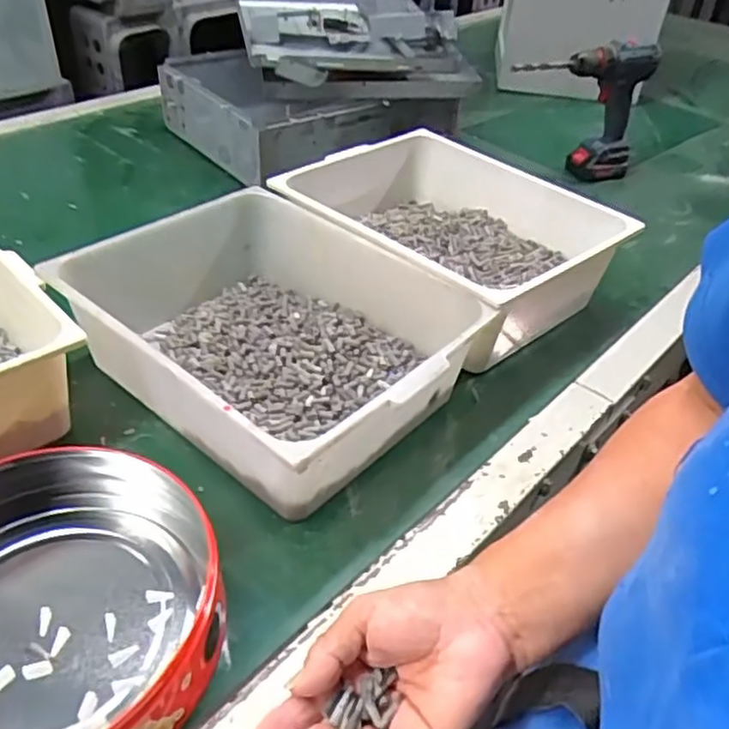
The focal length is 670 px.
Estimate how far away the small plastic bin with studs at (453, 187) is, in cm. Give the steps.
Opposite edges: (267, 182), (642, 229)
Physical span ≈ 46.8 cm
Span in the image = √((642 − 267)² + (229 − 182)²) = 378 px
Depth = focal length × physical span ÷ span in the image = 670 × 46.8 ÷ 378 = 83.0 cm
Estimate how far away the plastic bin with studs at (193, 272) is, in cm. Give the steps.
Opposite edges: (55, 257), (342, 488)
Physical span ≈ 36.8 cm
Span in the image = √((342 − 55)² + (488 − 257)²) = 368 px
Depth = focal length × physical span ÷ span in the image = 670 × 36.8 ÷ 368 = 67.0 cm
